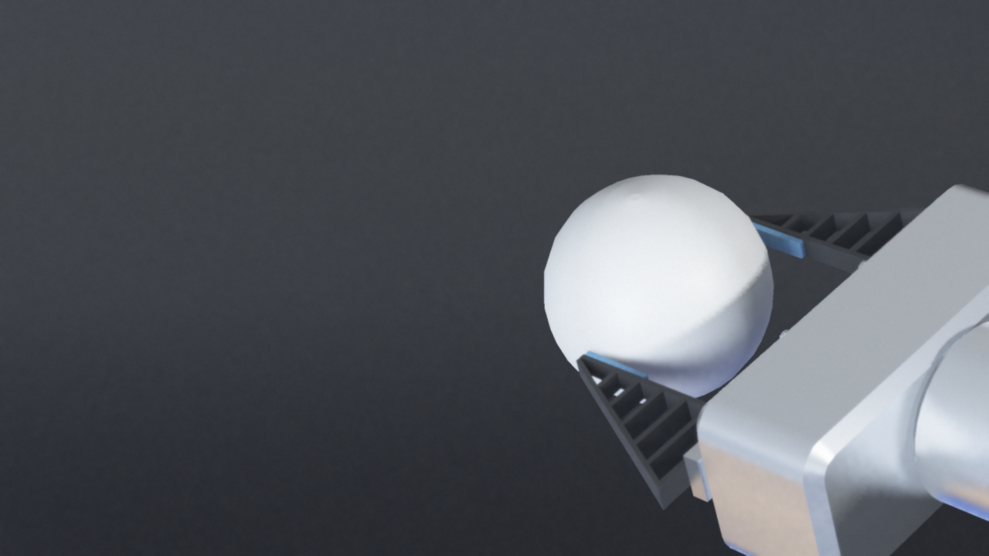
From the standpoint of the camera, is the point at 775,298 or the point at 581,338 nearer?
the point at 581,338

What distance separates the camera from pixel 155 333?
1.465 metres

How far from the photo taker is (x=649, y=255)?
857 millimetres

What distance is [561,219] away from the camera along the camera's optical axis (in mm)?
1361

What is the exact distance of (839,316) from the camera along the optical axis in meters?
0.816

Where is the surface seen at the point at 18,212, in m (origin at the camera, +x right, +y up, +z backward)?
(-0.211, 0.029, -1.357)

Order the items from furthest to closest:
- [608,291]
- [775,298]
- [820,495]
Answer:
1. [775,298]
2. [608,291]
3. [820,495]

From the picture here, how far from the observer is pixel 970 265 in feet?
2.694

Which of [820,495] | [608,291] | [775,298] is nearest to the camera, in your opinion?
[820,495]

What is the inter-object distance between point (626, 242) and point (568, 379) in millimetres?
653

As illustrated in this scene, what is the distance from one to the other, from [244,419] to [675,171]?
0.332m

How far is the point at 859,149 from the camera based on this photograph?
1.304 m

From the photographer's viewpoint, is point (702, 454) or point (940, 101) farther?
point (940, 101)

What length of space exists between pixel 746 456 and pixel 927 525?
2.977 ft

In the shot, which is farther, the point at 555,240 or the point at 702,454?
the point at 555,240

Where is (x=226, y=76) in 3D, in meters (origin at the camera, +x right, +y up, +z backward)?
(-0.110, 0.083, -1.251)

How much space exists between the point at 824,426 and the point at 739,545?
0.053 m

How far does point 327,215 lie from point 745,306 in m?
0.515

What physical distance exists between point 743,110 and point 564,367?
0.260 m

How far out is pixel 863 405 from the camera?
786 mm

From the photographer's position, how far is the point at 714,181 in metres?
1.329

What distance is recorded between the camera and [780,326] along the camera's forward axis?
145.6 cm

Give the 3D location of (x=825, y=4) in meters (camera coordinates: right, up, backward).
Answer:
(0.130, 0.107, -1.200)
